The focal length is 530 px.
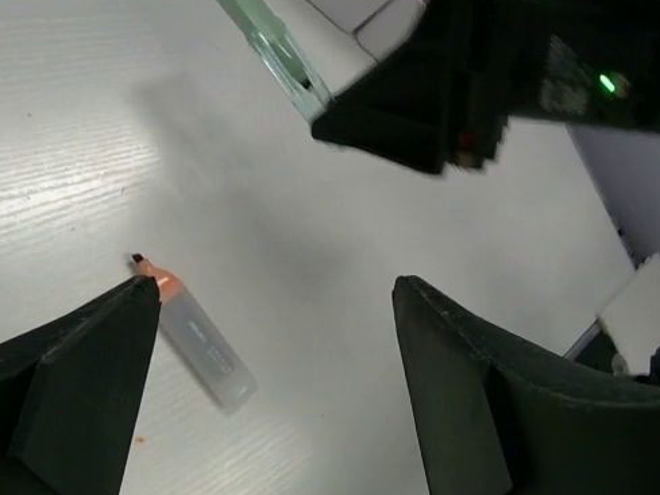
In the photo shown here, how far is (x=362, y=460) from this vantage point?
34.3cm

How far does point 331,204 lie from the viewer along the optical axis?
381 millimetres

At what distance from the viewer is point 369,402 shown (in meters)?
0.358

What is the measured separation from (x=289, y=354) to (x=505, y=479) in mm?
264

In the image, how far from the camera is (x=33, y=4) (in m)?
0.286

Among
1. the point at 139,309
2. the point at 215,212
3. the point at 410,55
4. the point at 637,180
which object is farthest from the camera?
the point at 637,180

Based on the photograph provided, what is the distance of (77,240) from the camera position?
0.884 ft

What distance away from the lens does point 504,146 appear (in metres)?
0.539

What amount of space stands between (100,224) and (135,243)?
2.1cm

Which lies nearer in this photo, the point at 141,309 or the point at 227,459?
the point at 141,309

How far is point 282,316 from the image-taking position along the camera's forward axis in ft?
1.094

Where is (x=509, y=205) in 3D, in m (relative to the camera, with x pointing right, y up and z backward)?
(0.171, 0.041, -0.517)

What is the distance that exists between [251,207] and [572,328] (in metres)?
0.356

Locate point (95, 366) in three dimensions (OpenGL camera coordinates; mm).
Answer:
(-46, -23, -100)

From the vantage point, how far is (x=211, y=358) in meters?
0.291

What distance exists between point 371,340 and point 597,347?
0.944 ft

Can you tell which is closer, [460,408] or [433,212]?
[460,408]

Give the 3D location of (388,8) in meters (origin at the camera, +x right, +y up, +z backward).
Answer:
(0.045, 0.188, -0.411)

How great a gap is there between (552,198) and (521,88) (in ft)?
1.246

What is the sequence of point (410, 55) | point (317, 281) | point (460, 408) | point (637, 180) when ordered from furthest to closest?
point (637, 180) > point (317, 281) > point (410, 55) > point (460, 408)

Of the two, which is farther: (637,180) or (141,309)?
(637,180)

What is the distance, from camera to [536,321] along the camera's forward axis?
1.622 ft

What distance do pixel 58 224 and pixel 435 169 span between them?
193 mm
